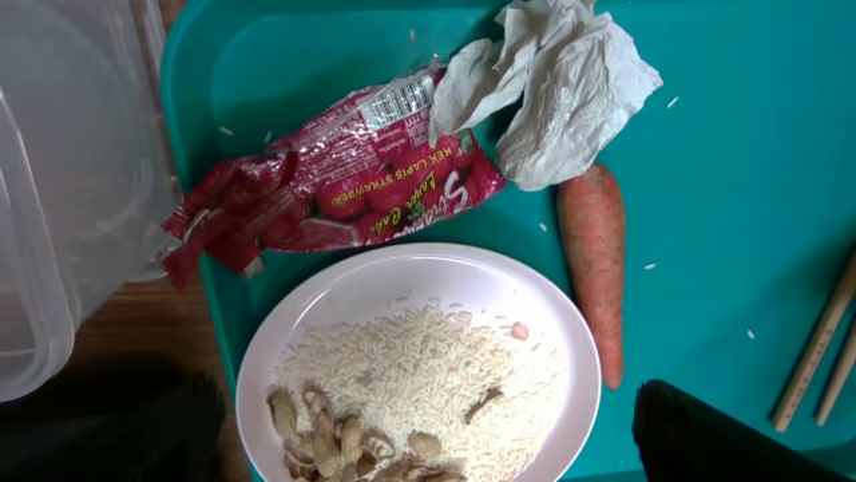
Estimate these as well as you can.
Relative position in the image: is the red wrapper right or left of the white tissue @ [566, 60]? left
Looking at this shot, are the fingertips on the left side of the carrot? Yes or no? yes
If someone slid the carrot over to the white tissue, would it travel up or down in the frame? up
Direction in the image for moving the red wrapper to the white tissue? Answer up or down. up
